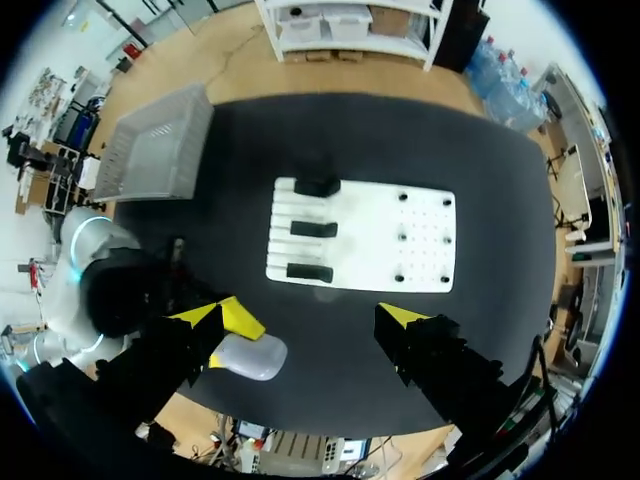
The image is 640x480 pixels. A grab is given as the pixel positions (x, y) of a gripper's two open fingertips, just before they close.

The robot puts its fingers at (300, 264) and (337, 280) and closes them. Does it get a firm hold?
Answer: No

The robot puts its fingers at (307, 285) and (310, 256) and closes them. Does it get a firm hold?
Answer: Yes

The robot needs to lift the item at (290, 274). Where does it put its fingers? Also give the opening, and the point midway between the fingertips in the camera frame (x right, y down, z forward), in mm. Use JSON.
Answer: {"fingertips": [[309, 285], [312, 256]], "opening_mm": 41, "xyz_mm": [6, 54, 303]}

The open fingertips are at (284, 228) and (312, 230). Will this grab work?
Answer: No

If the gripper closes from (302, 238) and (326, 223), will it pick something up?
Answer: No

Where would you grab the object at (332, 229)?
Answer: [[313, 245], [316, 216]]

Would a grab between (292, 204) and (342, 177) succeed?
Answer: Yes

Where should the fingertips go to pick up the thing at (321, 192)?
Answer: [[317, 206], [319, 178]]

